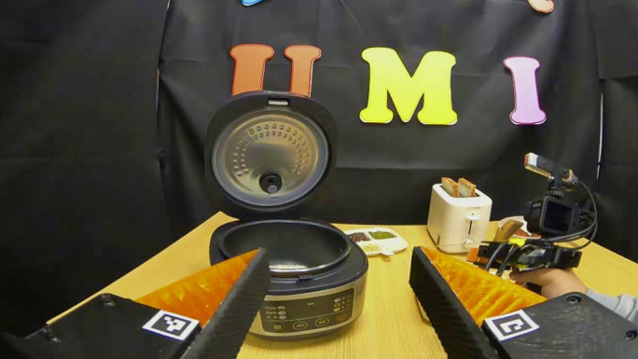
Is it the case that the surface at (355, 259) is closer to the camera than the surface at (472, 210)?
yep
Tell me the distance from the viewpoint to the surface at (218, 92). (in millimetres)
~897 millimeters
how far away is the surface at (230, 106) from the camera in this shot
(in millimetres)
~400 millimeters
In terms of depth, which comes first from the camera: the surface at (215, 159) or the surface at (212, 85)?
the surface at (215, 159)
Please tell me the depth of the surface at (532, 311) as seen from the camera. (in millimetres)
~70 millimeters
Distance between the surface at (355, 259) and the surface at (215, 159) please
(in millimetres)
~261 millimeters
